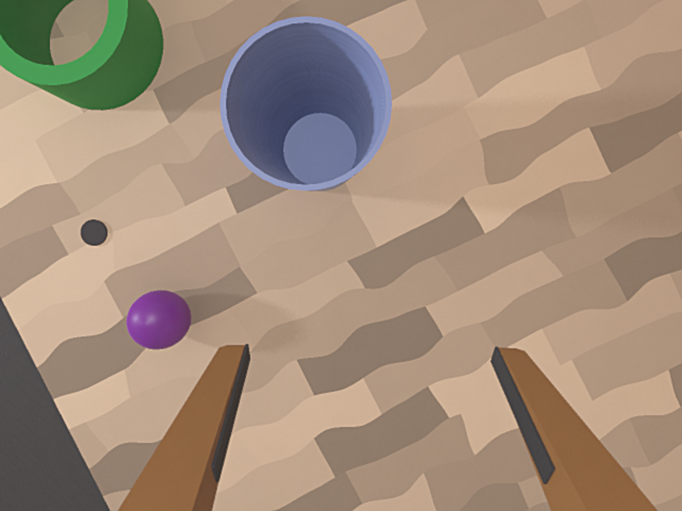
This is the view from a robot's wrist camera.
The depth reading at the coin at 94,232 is 30.1 cm.
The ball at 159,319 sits 26.3 cm from the camera.
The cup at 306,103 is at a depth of 27.6 cm.
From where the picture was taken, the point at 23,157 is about 30.2 cm away.
